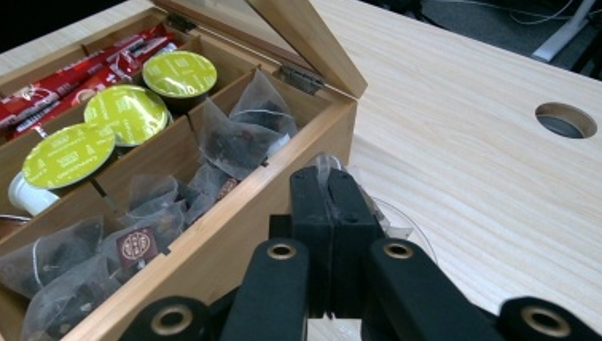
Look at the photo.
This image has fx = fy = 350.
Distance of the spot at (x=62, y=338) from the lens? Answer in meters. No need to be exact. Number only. 0.14
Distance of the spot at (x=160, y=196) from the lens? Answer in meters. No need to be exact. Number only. 0.22
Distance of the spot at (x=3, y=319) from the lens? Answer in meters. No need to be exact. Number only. 0.15
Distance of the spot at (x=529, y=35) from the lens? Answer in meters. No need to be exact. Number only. 1.61
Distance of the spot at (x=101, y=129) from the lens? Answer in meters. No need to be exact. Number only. 0.21
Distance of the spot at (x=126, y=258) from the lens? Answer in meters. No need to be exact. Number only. 0.18
